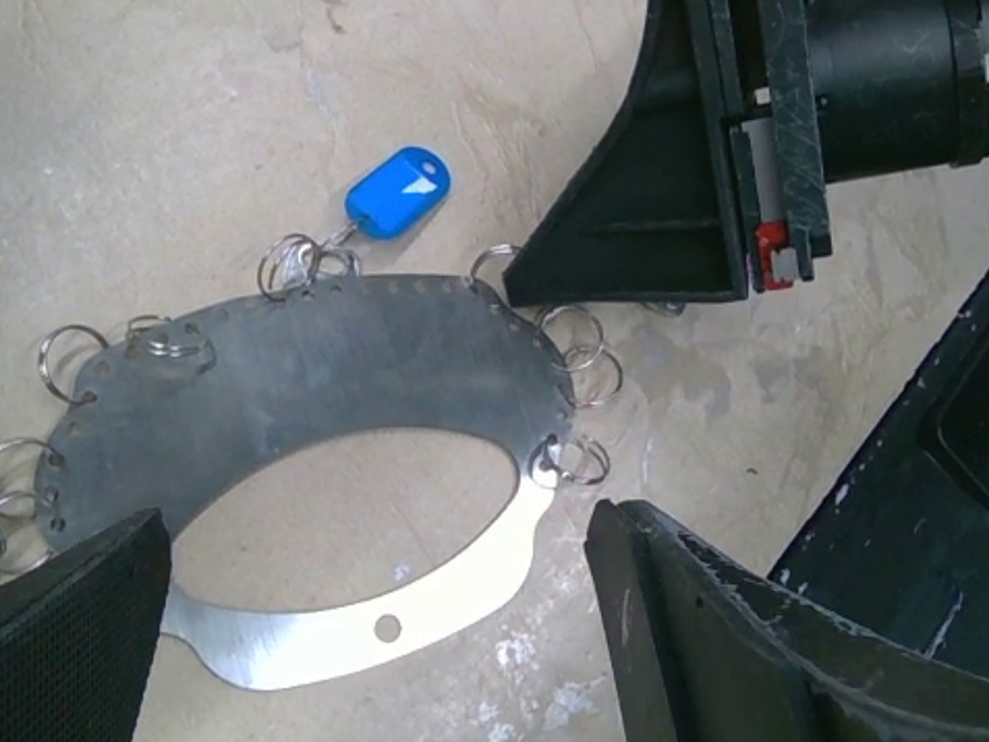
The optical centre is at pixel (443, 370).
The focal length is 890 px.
### Could you estimate the x, y, z coordinates of the blue-tagged key relative to the camera? I'd like them in inches, and the axes are x right, y up, z backward.
(-0.6, 2.3, -11.8)

